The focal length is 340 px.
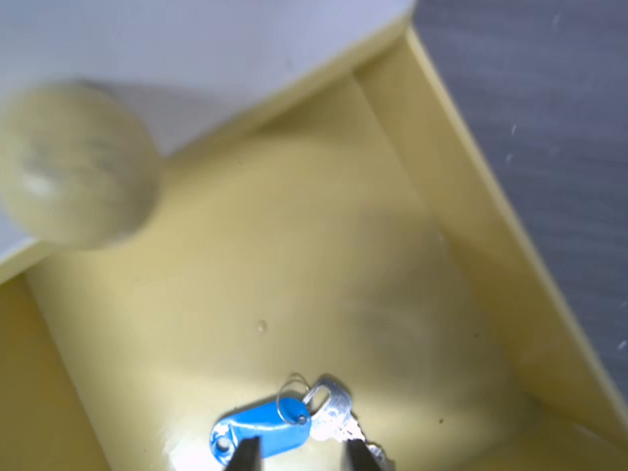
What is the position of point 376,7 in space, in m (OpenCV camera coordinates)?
(0.015, -0.050, 0.085)

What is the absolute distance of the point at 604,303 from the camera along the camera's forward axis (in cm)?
15.4

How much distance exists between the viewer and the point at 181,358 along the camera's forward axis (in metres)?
0.155

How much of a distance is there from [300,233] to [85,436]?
0.129 metres

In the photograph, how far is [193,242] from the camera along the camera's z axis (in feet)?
0.526

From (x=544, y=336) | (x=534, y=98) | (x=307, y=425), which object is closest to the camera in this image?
(x=544, y=336)

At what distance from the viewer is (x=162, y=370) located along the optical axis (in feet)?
0.509

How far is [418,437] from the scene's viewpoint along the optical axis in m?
0.147

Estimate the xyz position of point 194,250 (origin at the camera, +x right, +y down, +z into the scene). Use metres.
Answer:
(-0.057, 0.007, 0.160)

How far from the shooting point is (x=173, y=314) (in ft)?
0.516

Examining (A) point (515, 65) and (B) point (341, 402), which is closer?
(B) point (341, 402)

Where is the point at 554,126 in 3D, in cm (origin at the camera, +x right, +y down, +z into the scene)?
(11.6, -4.8, 16.7)

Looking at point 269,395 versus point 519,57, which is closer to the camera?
point 269,395

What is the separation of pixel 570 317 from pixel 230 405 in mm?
138

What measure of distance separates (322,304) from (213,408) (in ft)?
0.224

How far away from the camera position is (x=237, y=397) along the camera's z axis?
0.500ft

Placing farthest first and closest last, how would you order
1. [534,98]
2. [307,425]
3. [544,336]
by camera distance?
[534,98] → [307,425] → [544,336]

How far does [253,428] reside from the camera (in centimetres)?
14.8

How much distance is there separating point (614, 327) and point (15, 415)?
25.0 cm

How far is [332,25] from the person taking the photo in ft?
0.271

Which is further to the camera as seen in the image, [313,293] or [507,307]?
[313,293]

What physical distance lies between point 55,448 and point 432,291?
169 millimetres

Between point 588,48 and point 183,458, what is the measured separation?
0.878 ft
